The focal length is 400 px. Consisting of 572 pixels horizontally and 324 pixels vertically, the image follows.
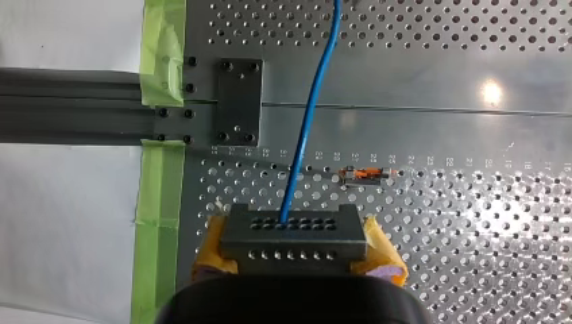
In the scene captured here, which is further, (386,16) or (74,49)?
(74,49)

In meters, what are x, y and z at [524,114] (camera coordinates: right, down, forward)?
(0.251, -0.063, 0.434)

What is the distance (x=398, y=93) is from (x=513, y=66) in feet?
0.403

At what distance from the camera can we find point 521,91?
0.435 m

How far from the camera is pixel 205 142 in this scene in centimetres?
46.5

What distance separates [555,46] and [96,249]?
55.5 cm

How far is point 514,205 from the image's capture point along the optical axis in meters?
0.431

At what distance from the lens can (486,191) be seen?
1.425 ft

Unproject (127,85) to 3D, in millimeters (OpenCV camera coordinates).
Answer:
(-191, -105, 486)

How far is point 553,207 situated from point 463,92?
0.152 meters

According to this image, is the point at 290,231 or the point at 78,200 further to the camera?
the point at 78,200

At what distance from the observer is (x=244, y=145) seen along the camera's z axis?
0.455m

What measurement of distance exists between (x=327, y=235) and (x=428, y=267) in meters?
0.361

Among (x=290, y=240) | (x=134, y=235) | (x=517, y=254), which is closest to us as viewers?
(x=290, y=240)

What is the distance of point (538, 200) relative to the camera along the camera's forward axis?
42.9 centimetres

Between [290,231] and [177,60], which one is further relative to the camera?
[177,60]

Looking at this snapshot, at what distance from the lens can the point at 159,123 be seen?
1.544 ft

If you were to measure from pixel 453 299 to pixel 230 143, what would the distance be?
0.295 m

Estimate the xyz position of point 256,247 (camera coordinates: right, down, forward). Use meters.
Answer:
(-0.009, 0.021, 0.114)

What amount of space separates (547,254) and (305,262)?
0.414 meters

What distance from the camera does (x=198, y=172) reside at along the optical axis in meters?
0.464

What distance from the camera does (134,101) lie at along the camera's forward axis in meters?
0.484

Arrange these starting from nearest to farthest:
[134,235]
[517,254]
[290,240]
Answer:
[290,240]
[517,254]
[134,235]
